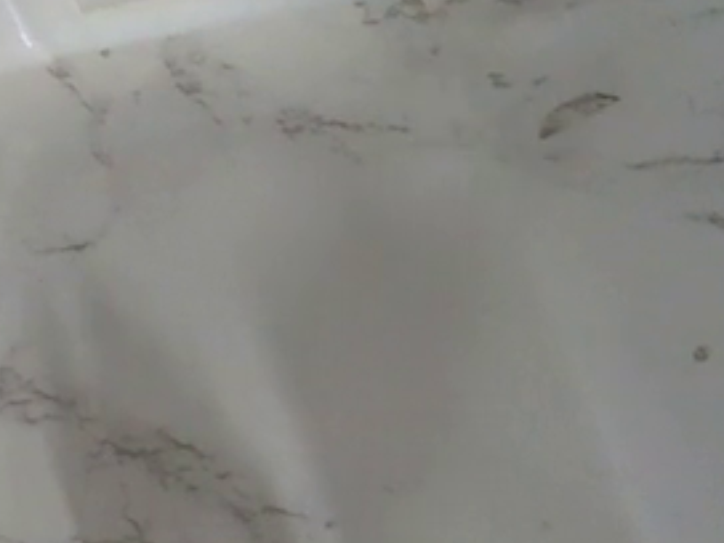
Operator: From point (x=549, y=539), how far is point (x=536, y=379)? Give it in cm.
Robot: 2.9 centimetres.
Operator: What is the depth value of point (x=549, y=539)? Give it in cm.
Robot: 19.3 centimetres.
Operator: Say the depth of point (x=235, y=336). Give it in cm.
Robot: 22.6 centimetres.
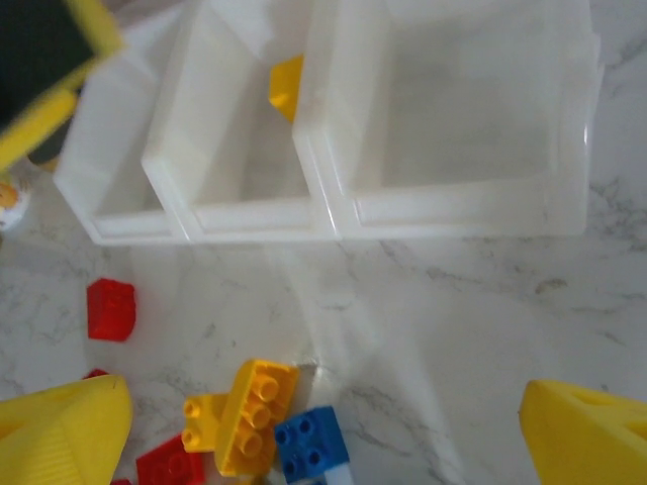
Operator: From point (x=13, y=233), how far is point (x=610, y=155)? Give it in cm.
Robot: 61.3 centimetres.
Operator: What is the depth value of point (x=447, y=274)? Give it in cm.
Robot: 22.5 centimetres.
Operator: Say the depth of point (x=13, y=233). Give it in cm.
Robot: 49.6 centimetres.
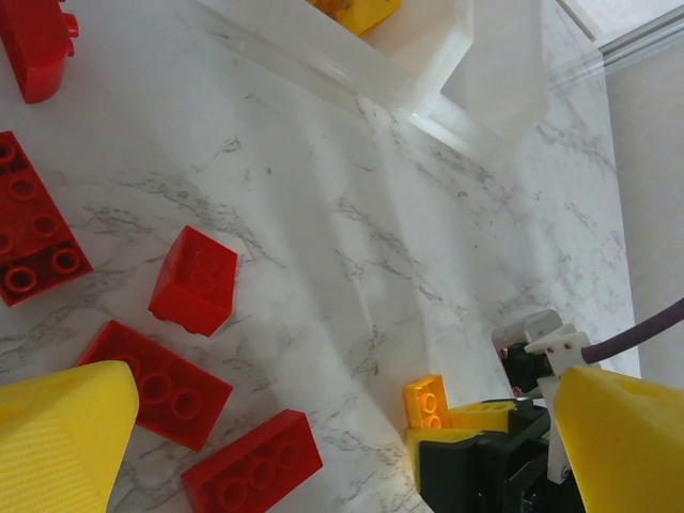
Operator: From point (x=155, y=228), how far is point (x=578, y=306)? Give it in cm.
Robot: 48.7 centimetres.
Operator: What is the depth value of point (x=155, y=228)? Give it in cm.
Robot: 21.3 centimetres.
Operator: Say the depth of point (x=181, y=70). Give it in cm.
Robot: 23.5 centimetres.
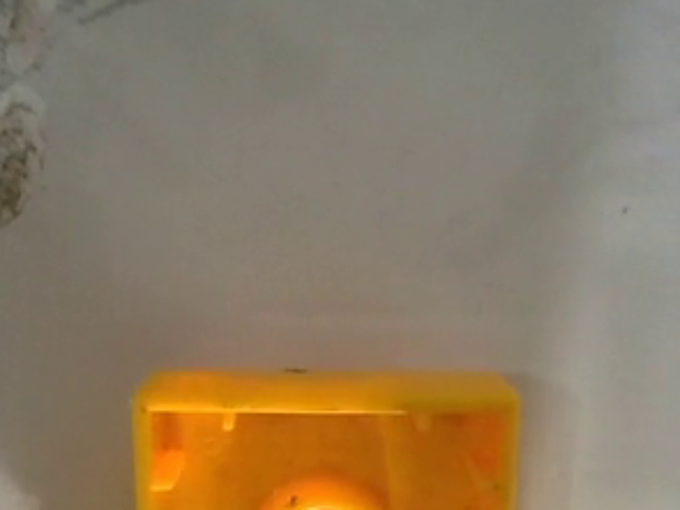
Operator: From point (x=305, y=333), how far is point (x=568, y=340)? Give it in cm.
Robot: 2.6 centimetres.
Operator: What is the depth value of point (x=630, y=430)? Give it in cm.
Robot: 9.1 centimetres.
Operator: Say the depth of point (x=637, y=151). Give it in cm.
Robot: 8.9 centimetres.
